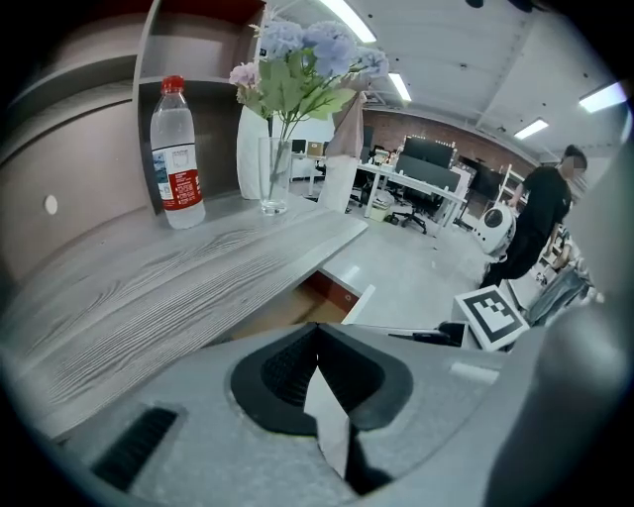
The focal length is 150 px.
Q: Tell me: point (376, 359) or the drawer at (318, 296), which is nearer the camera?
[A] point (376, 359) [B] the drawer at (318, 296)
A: A
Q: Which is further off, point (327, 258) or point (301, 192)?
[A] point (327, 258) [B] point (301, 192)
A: B
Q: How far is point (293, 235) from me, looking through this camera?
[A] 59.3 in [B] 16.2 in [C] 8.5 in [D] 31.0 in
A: C
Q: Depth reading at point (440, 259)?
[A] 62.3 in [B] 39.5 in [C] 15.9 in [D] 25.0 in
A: A
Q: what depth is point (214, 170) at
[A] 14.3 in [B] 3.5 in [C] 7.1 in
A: A
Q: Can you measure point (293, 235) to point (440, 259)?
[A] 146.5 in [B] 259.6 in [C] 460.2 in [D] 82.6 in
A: D
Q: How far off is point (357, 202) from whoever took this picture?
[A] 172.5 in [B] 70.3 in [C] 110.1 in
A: C
